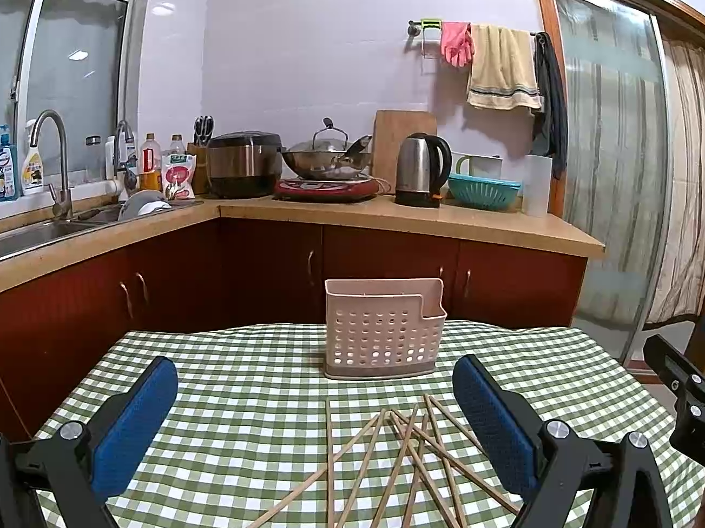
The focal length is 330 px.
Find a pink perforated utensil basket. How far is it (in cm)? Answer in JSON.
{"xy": [383, 323], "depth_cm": 46.4}
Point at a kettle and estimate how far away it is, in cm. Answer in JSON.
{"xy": [425, 155], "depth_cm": 93.8}
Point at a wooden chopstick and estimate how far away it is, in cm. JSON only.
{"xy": [305, 484], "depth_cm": 30.3}
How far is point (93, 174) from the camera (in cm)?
119.3
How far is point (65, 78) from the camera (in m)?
0.968
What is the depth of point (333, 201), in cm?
100.7
